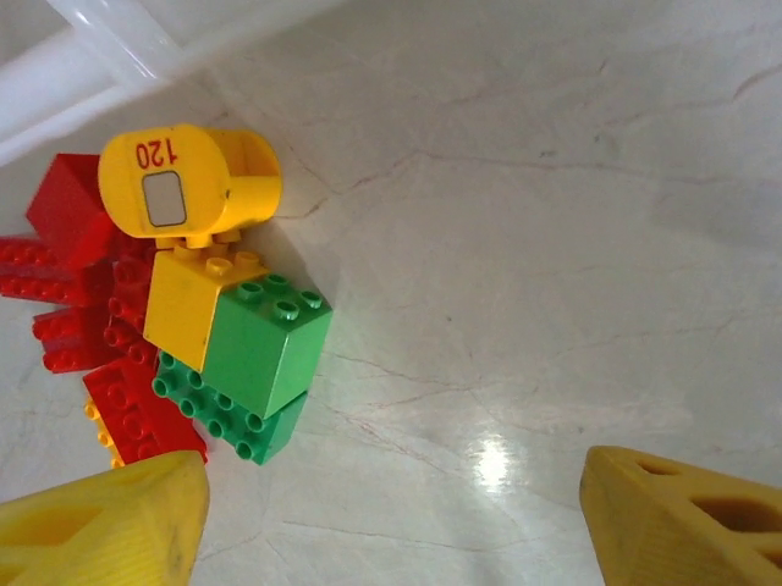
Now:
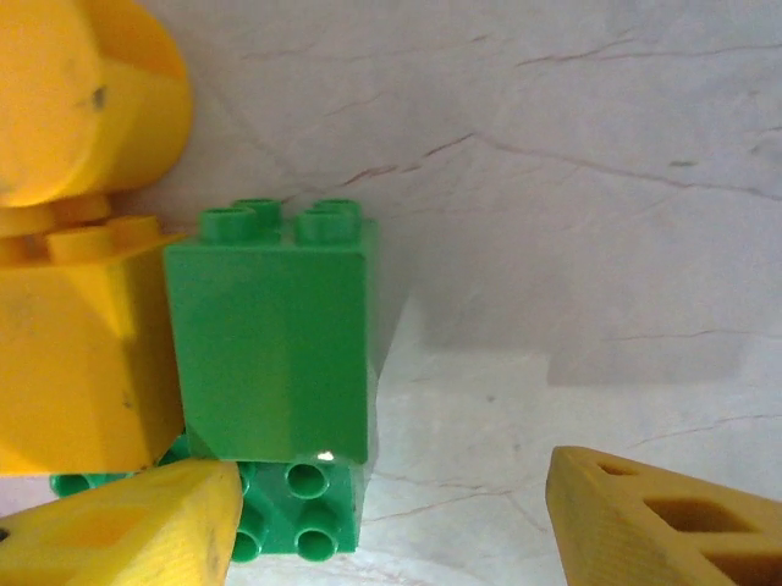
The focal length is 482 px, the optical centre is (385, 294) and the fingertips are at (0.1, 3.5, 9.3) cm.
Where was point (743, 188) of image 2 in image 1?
[592, 165]
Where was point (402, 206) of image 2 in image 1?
[383, 198]
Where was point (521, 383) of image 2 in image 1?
[467, 309]
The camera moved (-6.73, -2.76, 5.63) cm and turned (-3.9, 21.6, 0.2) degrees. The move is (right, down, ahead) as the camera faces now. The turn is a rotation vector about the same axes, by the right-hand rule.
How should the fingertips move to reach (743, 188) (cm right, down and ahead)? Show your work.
Same point in image 1: (592, 165)
Lens distortion: small
With the camera's turn undone = (592, 165) rotated by (3.9, -21.6, -0.2) degrees = (400, 141)
Disparity in x = 400 - 743 = -343 px
Pixels from centre = 400 - 385 = 15 px
Depth = (focal length × move right - pixels from centre × move ahead) / disparity = (482 × (-6.73) - 15 × 5.63) / (-343) = (-3243.86 - 84.45) / (-343) = -3328.31 / (-343) = 9.7 cm
Right of the camera = (x - centre x) × depth / focal length = (743 - 385) × 9.7 / 482 = 7.2 cm
Down from the camera = (y - centre y) × depth / focal length = (188 - 294) × 9.7 / 482 = -2.1 cm
Offset = (right, down, depth) - fingertips = (7.2, -2.1, 9.7) - (0.1, 3.5, 9.3) = (7.1, -5.6, 0.4) cm
Would closing now pinch that exact spot? no
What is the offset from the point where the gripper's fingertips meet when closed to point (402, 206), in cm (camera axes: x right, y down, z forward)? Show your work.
Same point in image 1: (383, 198)
Lens distortion: small
With the camera's turn undone = (383, 198) rotated by (3.9, -21.6, -0.2) degrees = (190, 154)
Disparity in x = 190 - 402 = -212 px
Pixels from centre = 190 - 385 = -195 px
Depth = (focal length × move right - pixels from centre × move ahead) / disparity = (482 × (-6.73) - (-195) × 5.63) / (-212) = (-3243.86 - (-1097.85)) / (-212) = -2146.01 / (-212) = 10.1 cm
Right of the camera = (x - centre x) × depth / focal length = (402 - 385) × 10.1 / 482 = 0.4 cm
Down from the camera = (y - centre y) × depth / focal length = (206 - 294) × 10.1 / 482 = -1.8 cm
Offset = (right, down, depth) - fingertips = (0.4, -1.8, 10.1) - (0.1, 3.5, 9.3) = (0.3, -5.3, 0.8) cm
Would closing now pinch that exact spot? no
